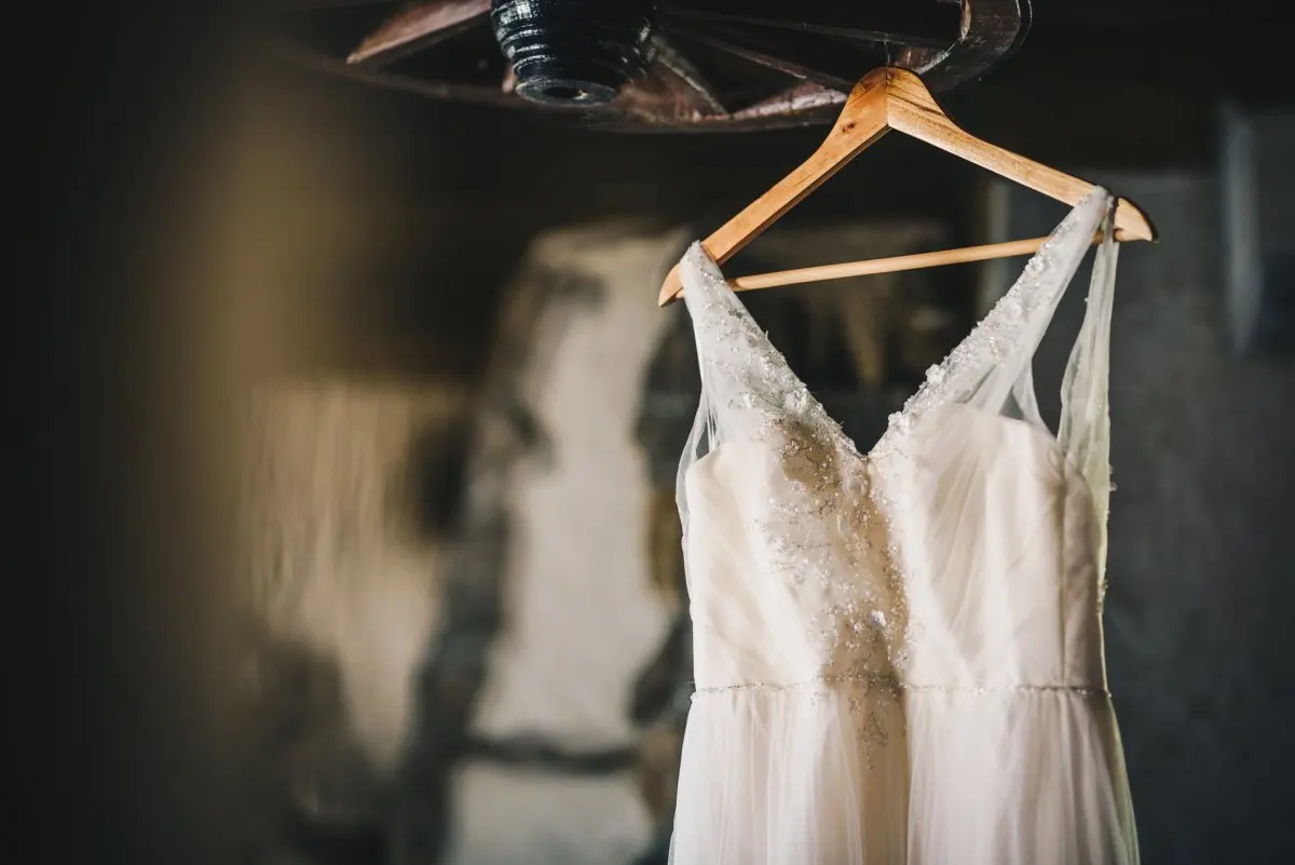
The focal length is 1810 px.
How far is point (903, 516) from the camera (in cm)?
156.2
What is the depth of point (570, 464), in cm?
212.4
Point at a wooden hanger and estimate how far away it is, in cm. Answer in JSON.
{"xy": [853, 140], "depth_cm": 164.1}
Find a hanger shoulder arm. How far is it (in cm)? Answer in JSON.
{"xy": [991, 156], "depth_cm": 157.1}
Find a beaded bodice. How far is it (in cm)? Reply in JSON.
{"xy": [904, 504], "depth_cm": 156.1}
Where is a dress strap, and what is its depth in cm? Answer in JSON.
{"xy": [1010, 330], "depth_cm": 154.7}
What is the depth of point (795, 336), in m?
2.097
